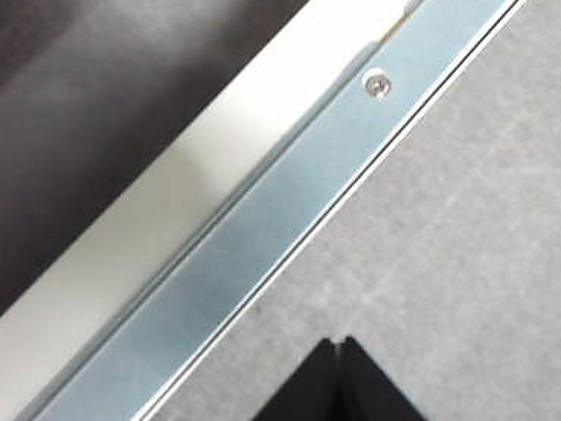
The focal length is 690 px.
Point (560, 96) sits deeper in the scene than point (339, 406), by 134mm.
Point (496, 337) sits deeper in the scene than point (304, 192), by 53mm.
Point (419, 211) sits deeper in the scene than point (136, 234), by 54mm.
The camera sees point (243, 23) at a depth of 225mm.
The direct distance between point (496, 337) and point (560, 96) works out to 89mm.
